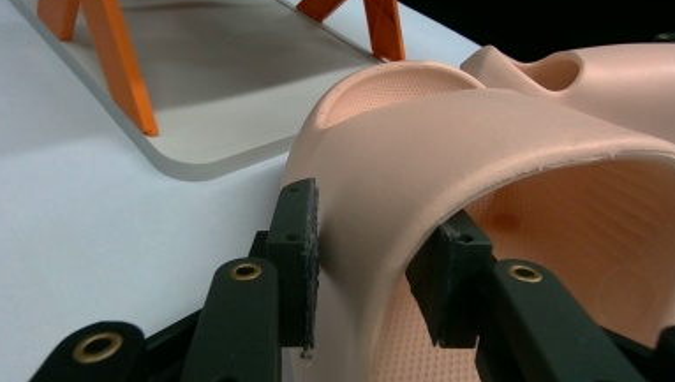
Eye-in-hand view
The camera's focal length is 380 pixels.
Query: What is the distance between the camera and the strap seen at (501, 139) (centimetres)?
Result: 8.6
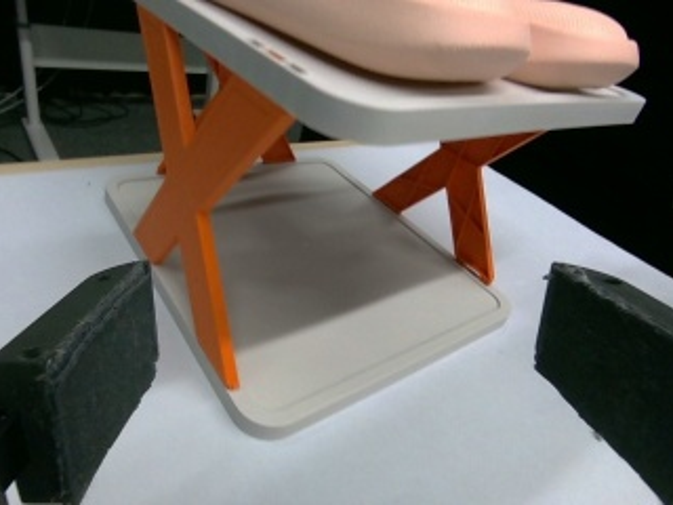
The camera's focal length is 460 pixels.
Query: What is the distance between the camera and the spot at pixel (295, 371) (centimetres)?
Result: 25.8
